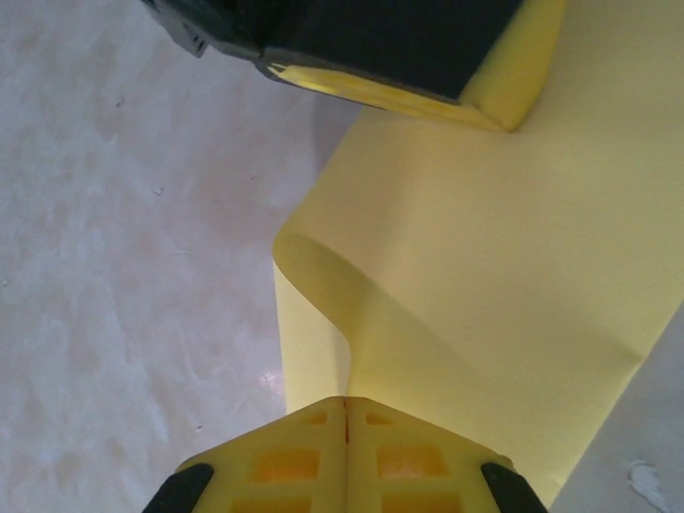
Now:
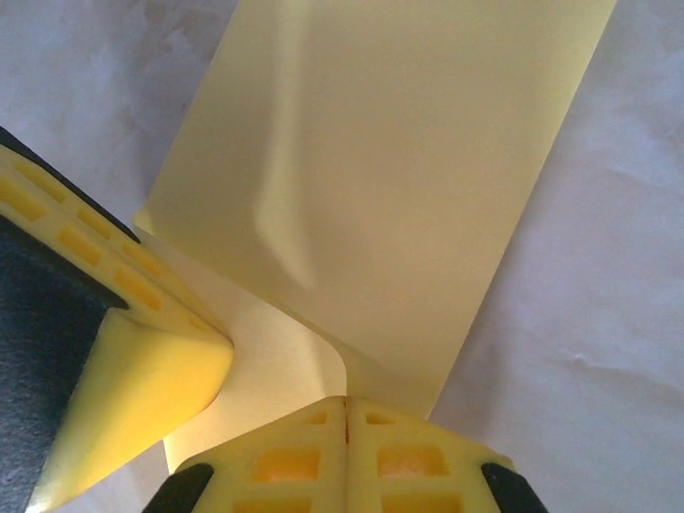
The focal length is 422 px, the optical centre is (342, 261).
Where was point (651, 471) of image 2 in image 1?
out of view
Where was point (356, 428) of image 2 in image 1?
on the gripper
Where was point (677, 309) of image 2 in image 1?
out of view
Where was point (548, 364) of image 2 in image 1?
out of view
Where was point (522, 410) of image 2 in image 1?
out of view
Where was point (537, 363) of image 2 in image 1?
out of view
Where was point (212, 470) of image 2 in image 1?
on the gripper
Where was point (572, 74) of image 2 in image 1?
out of view
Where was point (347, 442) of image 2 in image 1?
on the gripper
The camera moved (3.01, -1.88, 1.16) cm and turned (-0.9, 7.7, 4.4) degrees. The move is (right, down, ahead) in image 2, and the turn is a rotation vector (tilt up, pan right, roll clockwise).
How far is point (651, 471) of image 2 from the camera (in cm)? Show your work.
Match in image 1: out of view, so can't triangulate
Estimated depth ~ 7.6 cm
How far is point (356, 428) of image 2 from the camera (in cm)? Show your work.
Match in image 1: it moves with the camera, so can't triangulate
Estimated depth ~ 7.5 cm
